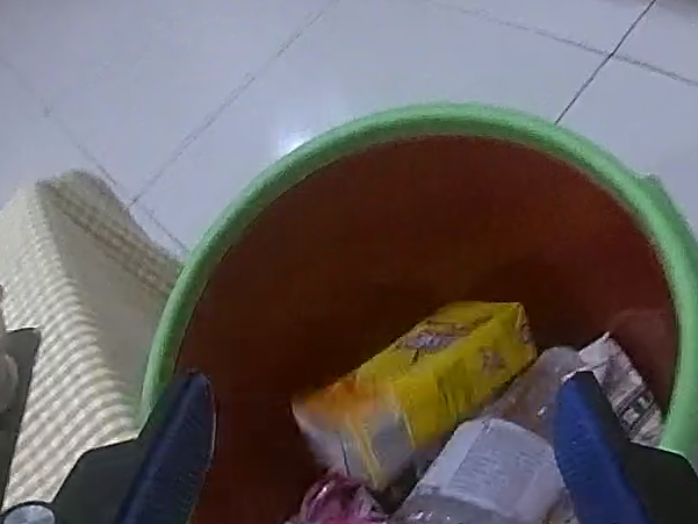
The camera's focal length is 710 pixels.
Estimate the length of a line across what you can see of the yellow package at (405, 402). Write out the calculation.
True span ≈ 14.5 cm
Opposite edges: (318, 457), (528, 326)
Apparent span = √((528 − 318)² + (457 − 326)²) = 248 px
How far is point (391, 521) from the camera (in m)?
0.33
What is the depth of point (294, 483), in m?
0.37
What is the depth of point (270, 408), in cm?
37.8
